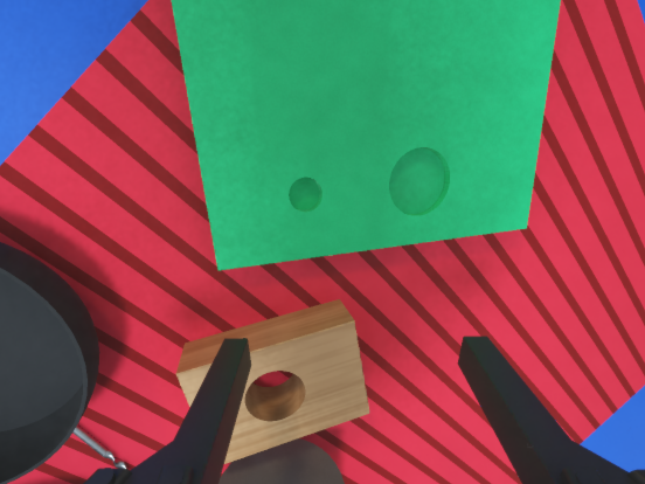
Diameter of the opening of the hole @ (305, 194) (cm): 1.5
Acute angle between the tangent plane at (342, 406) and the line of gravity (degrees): 90
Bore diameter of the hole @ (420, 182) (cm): 3.2
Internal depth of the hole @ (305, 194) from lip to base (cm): 0.6
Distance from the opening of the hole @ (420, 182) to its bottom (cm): 0.5
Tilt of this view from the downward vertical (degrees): 21
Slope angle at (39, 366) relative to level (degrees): 0
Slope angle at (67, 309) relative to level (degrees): 87
